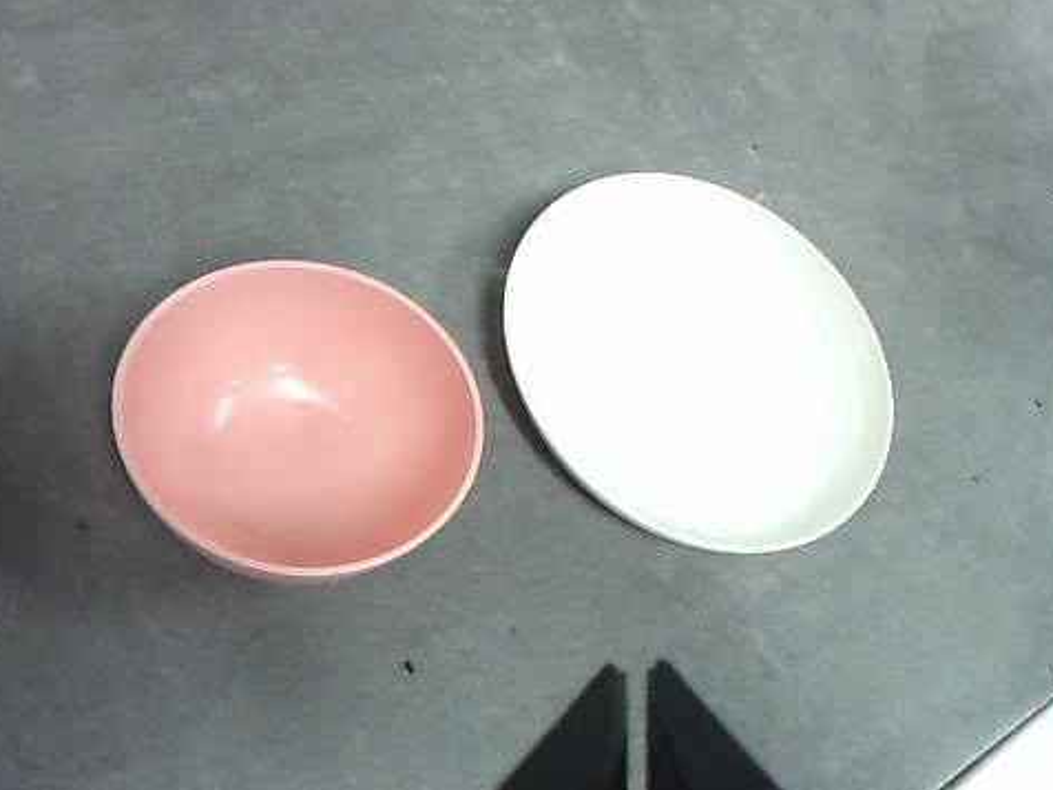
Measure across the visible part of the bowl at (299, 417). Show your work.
Real size ≈ 12.4 cm
Edge pixels: (113, 419), (481, 419)
Size in pixels = 481 − 113 = 368 px
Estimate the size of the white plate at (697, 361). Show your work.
Real size ≈ 20.0 cm
Edge pixels: (544, 211), (848, 515)
Size in pixels = √((848 − 544)² + (515 − 211)²) = 430 px
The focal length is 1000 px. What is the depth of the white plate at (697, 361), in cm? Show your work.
Distance = focal length × real size / size in pixels = 1000 × 20.0 / 430 = 46.5 cm
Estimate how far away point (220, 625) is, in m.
0.36
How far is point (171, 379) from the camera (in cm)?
35.9
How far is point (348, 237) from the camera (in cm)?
44.8
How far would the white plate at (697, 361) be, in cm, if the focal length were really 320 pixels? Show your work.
Distance = focal length × real size / size in pixels = 320 × 20.0 / 430 = 14.9 cm
